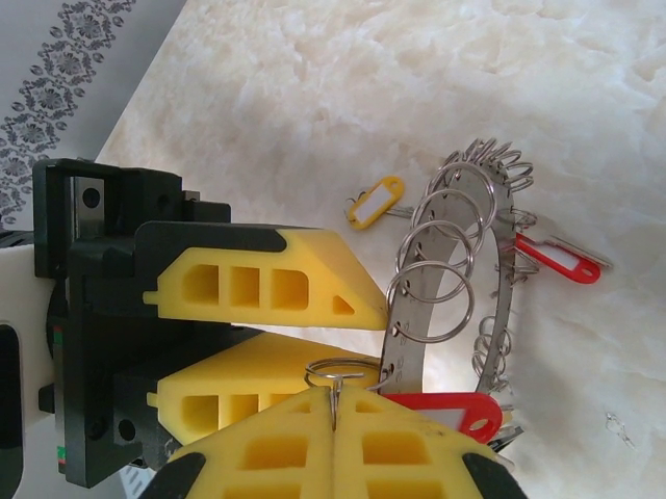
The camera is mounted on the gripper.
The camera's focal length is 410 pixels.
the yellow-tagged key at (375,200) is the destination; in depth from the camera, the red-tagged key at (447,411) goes farther
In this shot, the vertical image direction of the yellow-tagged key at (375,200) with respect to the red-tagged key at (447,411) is up.
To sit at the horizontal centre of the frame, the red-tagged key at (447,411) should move left.
